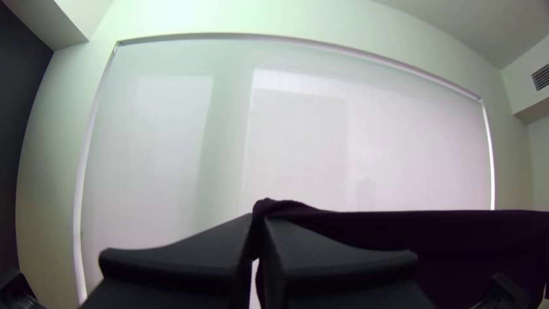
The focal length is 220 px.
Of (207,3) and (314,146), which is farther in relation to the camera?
(207,3)

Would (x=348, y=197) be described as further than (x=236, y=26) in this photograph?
No

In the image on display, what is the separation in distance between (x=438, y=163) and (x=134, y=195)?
3.765ft

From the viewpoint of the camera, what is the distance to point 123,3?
83.1 centimetres

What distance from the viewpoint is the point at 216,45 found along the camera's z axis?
779 millimetres

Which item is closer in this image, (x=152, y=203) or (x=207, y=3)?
(x=152, y=203)

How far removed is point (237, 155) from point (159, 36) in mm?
622

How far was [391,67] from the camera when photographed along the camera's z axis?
2.679ft

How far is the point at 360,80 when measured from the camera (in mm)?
786

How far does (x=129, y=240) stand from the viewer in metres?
0.602

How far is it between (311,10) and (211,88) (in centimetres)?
58.7

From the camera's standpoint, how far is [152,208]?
25.00 inches

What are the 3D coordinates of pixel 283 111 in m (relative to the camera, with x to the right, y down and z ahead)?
(0.030, -0.142, 0.737)

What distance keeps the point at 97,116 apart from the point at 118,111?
115mm

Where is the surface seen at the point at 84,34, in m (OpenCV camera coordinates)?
(-0.966, -0.646, 0.721)

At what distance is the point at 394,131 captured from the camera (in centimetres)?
75.1

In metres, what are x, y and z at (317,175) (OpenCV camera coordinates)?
(0.135, 0.067, 0.699)

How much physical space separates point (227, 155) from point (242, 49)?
411 mm

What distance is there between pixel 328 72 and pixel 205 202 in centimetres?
62.8

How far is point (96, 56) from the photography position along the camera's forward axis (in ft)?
2.434

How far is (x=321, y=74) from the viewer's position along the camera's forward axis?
77.9cm
